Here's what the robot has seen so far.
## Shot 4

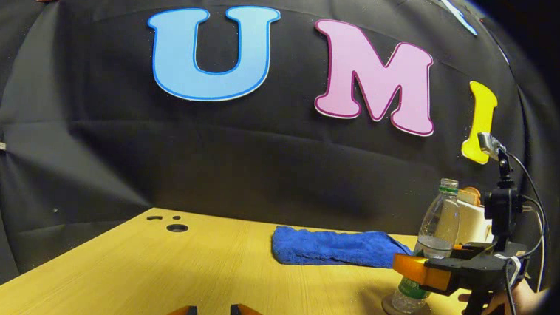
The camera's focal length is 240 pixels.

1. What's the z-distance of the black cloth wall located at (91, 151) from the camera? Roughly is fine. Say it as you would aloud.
fifty-seven centimetres
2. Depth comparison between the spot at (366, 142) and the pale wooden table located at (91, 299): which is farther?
the spot at (366, 142)
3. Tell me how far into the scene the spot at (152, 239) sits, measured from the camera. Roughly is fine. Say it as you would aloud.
forty-six centimetres
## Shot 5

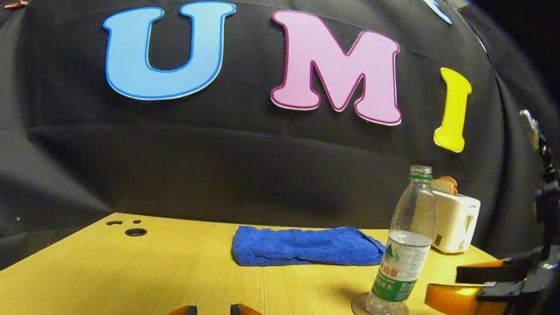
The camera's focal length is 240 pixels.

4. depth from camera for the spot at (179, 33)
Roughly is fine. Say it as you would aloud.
forty-nine centimetres
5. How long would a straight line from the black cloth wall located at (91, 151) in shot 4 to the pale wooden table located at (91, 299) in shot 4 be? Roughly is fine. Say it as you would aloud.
fifty-six centimetres
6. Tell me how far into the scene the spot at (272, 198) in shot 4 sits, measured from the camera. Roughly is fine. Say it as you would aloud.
sixty-four centimetres
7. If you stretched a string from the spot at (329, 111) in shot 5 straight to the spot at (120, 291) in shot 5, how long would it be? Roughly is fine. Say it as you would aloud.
fifty-nine centimetres
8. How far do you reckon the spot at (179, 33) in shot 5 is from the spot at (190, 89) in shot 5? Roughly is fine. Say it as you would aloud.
eighteen centimetres
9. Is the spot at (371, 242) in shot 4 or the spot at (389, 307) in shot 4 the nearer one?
the spot at (389, 307) in shot 4
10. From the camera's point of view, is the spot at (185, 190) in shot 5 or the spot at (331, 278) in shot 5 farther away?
the spot at (185, 190) in shot 5
